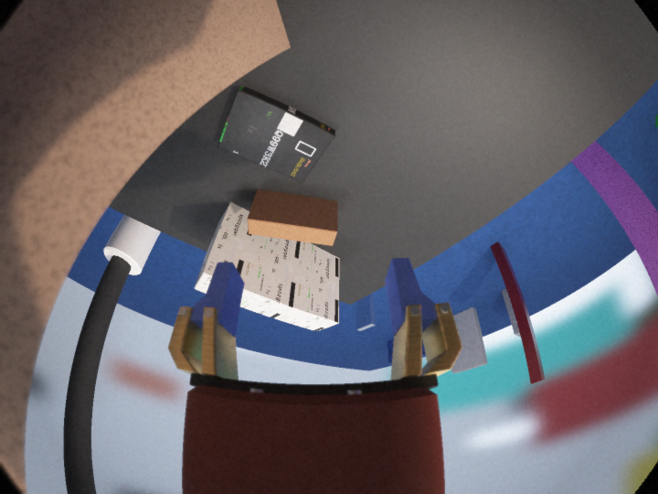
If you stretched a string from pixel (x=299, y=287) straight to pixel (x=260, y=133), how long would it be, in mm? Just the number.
165
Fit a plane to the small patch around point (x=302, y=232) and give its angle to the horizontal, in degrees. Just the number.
0
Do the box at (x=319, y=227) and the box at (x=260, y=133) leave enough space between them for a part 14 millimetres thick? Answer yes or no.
Yes
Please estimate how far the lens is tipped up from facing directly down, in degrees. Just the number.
52
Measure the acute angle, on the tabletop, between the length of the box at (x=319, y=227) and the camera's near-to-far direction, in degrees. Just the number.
80
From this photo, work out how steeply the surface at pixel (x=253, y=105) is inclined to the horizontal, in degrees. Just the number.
0
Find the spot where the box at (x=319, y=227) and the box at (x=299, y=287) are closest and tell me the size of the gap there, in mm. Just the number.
16
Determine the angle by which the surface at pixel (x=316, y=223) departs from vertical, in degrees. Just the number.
1
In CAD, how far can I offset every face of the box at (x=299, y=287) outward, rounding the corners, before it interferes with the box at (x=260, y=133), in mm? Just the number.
72
